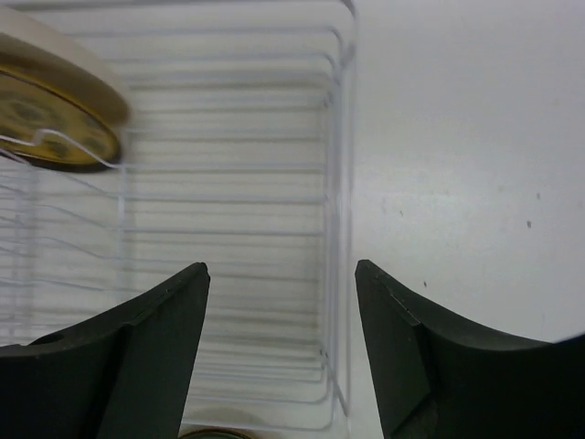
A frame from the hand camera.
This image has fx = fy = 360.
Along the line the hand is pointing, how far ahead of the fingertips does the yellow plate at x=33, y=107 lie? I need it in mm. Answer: Depth-wise, along the approach, the yellow plate at x=33, y=107 lies in front of the fingers by 149 millimetres.
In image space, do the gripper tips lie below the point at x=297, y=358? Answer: No.
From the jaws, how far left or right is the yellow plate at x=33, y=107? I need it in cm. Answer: The lateral move that lines the hand up with the yellow plate at x=33, y=107 is 18.3 centimetres to the left.
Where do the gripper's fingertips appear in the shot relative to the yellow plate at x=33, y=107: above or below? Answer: In the shot, the gripper's fingertips are below the yellow plate at x=33, y=107.
